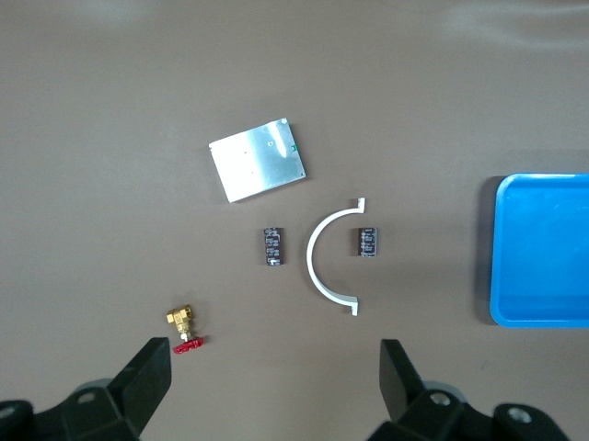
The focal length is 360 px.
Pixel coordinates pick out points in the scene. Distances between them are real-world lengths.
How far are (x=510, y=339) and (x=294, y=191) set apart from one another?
47.1 centimetres

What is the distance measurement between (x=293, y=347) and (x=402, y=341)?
196mm

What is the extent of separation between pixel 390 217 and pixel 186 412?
50.4 cm

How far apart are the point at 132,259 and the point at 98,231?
7.6 centimetres

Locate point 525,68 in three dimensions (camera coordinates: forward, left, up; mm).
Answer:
(601, -388, 266)

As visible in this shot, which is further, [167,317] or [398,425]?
[167,317]

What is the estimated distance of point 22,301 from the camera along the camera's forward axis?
24.12 inches

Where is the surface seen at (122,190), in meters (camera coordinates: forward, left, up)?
(0.602, 0.296, 0.057)

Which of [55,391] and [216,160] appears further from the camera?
[55,391]

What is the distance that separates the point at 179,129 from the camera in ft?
1.956

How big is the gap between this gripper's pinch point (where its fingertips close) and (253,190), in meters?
0.427

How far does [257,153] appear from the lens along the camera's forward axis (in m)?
0.564

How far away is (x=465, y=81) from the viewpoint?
23.63 inches

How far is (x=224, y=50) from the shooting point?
587 millimetres

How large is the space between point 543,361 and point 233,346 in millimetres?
563

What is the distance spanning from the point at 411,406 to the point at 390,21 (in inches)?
25.01

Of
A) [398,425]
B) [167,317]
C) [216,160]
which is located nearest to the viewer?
[398,425]

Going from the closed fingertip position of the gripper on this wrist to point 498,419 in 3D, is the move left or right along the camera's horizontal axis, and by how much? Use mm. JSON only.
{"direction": "right", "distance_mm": 65}

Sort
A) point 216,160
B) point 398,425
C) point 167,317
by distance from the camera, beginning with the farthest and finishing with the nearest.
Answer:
point 167,317 > point 216,160 > point 398,425

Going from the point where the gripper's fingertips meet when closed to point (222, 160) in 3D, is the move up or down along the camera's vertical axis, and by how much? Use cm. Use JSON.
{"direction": "up", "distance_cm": 16.4}

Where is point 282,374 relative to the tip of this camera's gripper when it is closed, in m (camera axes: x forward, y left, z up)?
(0.471, 0.016, -0.206)

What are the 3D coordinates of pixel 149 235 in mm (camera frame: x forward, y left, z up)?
(610, 254, -19)

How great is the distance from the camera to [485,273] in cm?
62.8

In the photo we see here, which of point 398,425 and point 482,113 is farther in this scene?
point 482,113

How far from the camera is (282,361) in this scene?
633 mm

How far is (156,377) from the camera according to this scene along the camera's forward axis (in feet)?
0.451

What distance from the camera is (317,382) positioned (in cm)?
63.8
